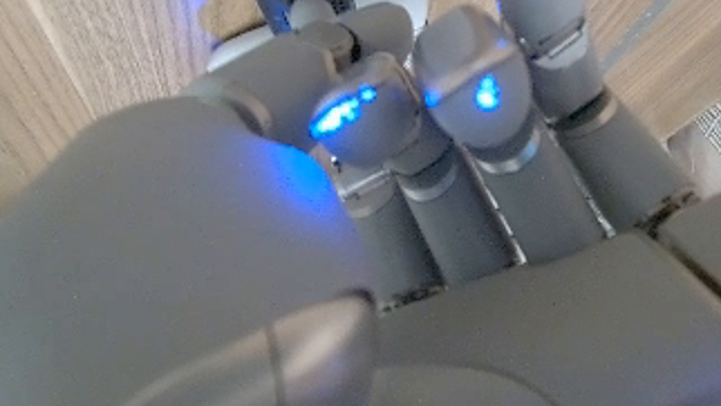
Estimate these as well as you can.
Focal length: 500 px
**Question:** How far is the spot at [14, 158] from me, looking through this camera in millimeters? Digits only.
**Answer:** 319

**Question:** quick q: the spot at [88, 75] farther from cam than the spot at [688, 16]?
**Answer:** no

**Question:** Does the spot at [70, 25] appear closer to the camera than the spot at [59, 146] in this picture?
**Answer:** yes

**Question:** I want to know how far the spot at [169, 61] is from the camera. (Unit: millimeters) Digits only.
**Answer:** 267

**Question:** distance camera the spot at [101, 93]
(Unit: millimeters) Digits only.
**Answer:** 281

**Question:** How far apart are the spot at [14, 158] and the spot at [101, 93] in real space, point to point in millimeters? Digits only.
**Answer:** 79

